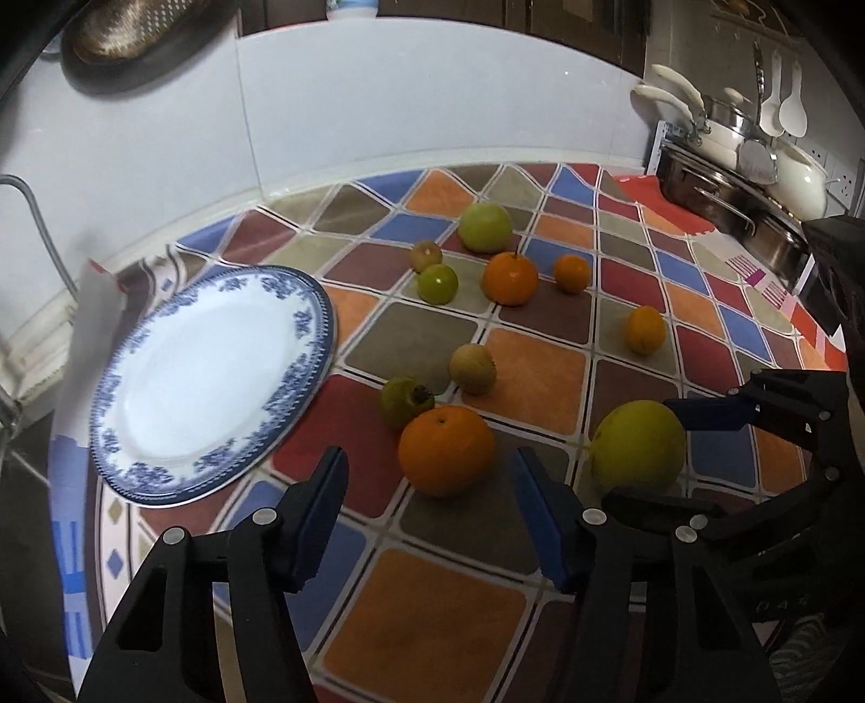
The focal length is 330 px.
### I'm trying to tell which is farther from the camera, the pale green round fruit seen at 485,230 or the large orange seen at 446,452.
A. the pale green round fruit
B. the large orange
A.

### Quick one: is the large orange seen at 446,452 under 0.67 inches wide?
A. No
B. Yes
A.

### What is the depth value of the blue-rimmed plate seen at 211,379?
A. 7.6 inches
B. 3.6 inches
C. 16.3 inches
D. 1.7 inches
A.

